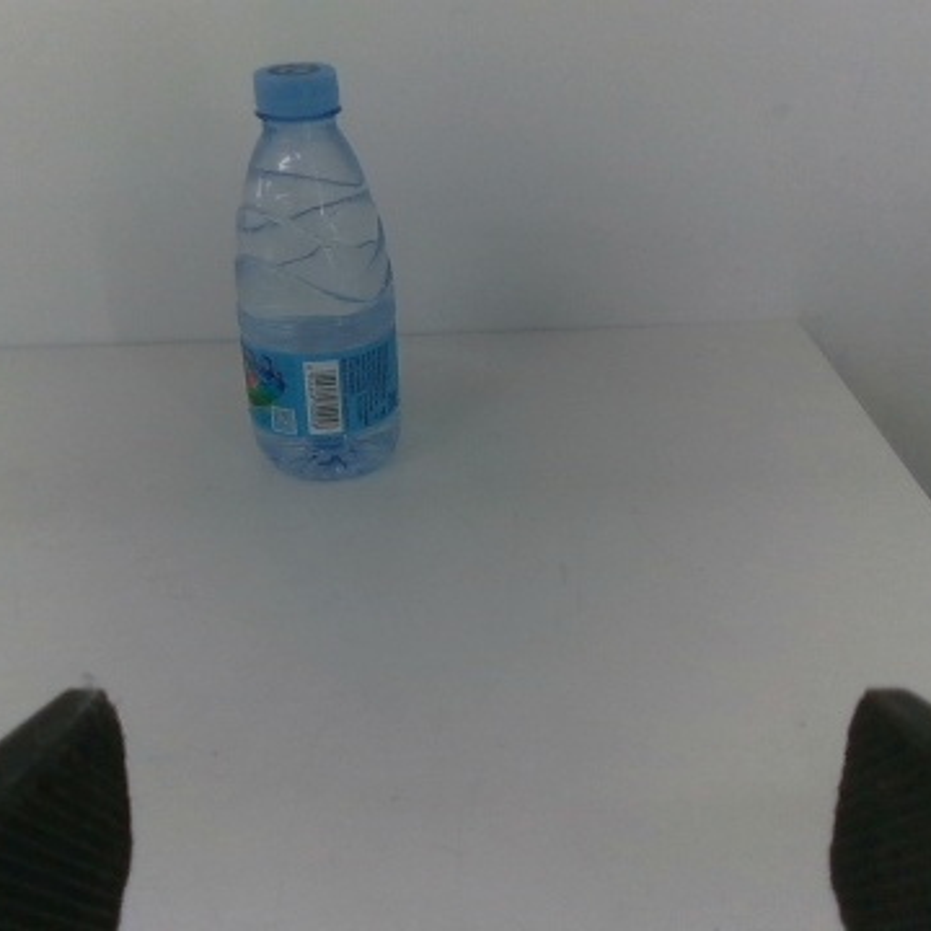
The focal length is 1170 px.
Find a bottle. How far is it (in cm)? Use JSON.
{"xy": [314, 272], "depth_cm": 46.2}
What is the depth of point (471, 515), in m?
0.478
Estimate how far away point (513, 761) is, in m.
0.353
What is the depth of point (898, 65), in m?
0.573
